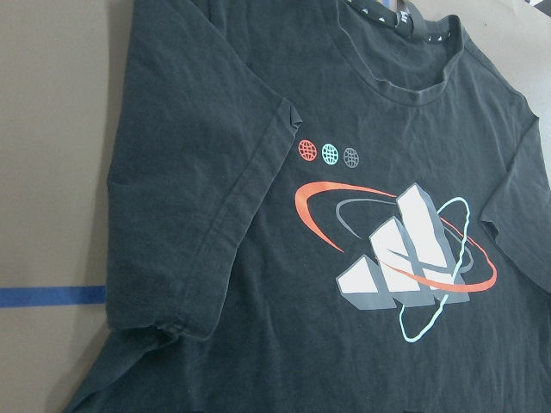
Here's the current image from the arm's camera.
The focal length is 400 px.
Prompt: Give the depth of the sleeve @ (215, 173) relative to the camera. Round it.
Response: 27 cm

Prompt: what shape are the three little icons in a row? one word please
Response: globes

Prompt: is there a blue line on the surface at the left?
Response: yes, a blue line runs across it.

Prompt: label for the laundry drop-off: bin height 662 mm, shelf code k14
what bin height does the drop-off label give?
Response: 662 mm

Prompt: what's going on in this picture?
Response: a dark t-shirt with a graphic on the front is laid out on a light surface, with one of its sleeves folded over on the left.

